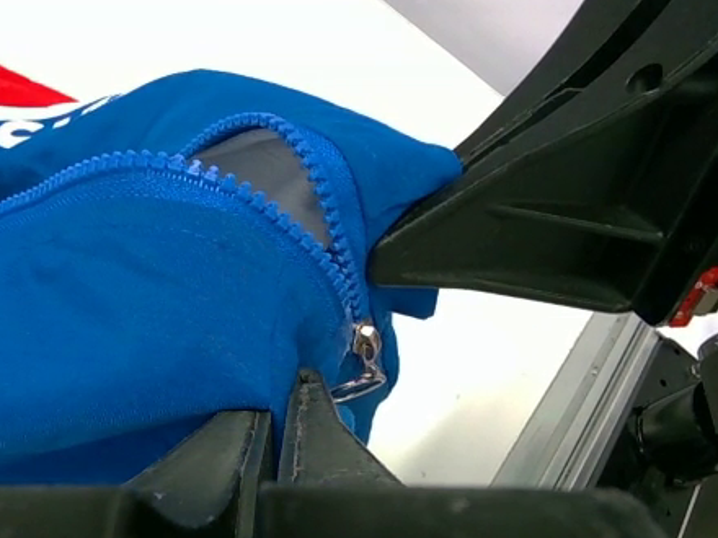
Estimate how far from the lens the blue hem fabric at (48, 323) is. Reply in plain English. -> 130 mm.
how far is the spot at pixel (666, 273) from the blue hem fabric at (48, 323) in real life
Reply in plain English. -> approx 159 mm
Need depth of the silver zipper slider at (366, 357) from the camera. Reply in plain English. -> Estimated at 170 mm.
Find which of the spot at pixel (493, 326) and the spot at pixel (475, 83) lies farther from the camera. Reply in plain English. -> The farther one is the spot at pixel (475, 83).
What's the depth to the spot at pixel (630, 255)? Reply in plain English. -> The depth is 187 mm.
